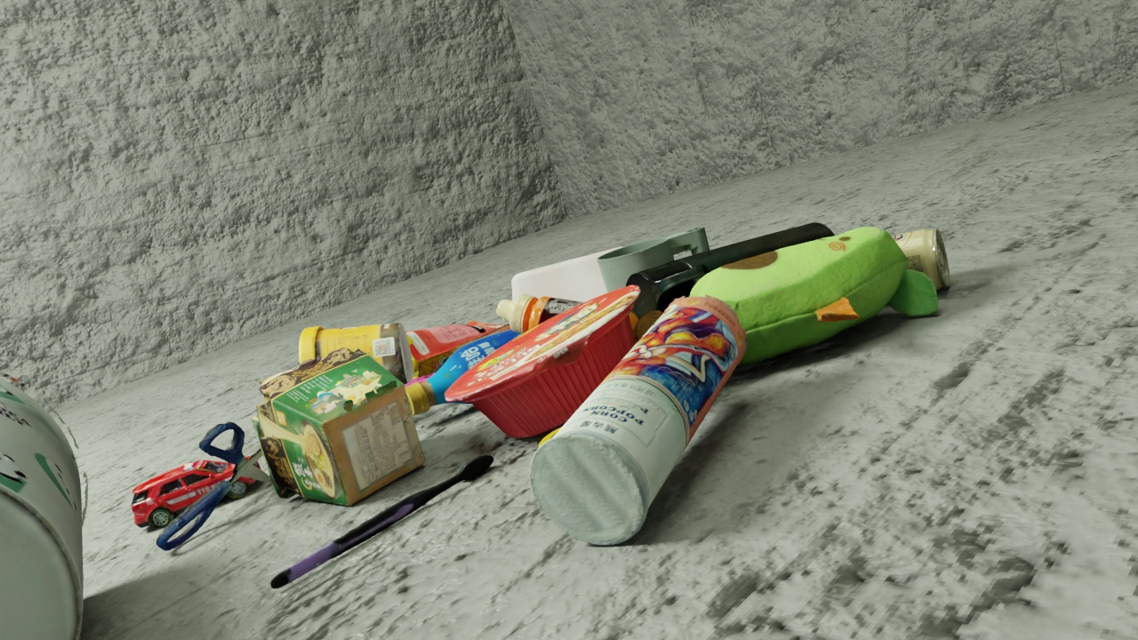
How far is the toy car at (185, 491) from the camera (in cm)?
79.4
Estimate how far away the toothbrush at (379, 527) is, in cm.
59.1
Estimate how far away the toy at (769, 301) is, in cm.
70.2
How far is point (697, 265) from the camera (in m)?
0.82
